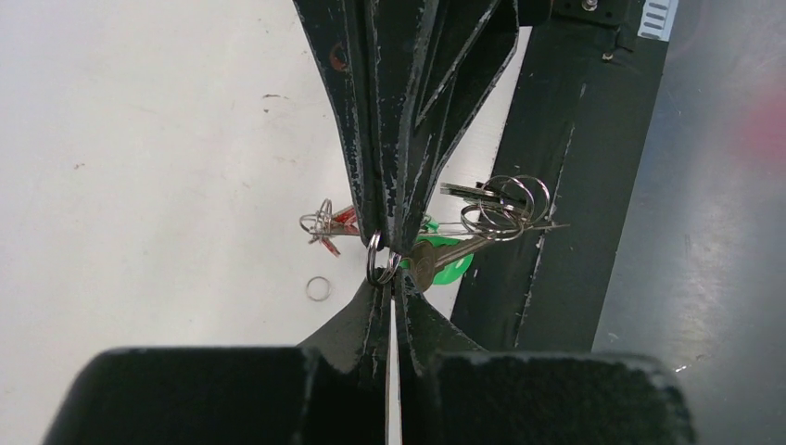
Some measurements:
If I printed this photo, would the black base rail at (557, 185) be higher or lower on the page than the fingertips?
The black base rail at (557, 185) is higher in the photo.
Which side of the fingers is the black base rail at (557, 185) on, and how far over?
5.9 inches to the right.
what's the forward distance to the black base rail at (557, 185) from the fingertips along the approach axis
7.5 inches more.
